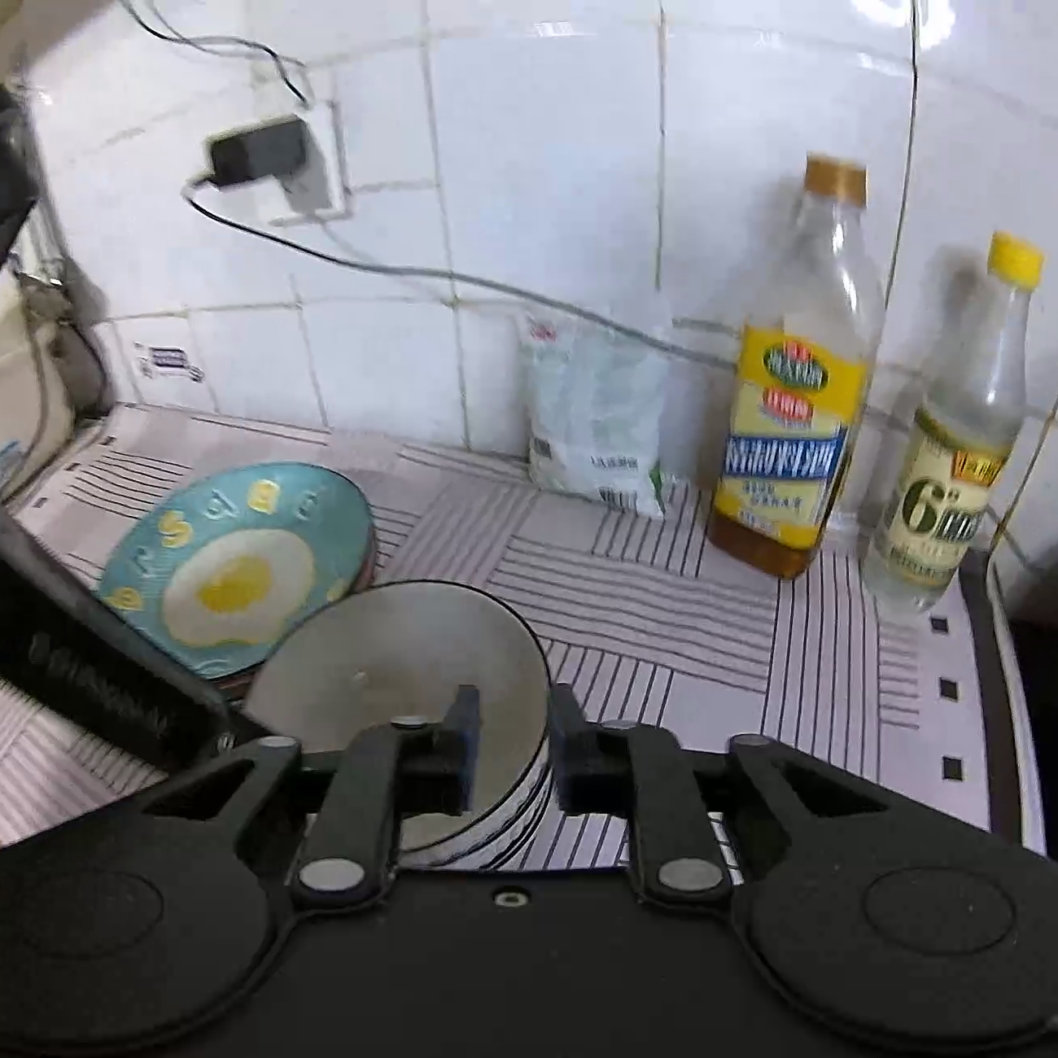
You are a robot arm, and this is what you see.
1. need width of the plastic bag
8.8 centimeters
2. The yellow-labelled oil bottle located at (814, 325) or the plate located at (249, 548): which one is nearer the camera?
The yellow-labelled oil bottle
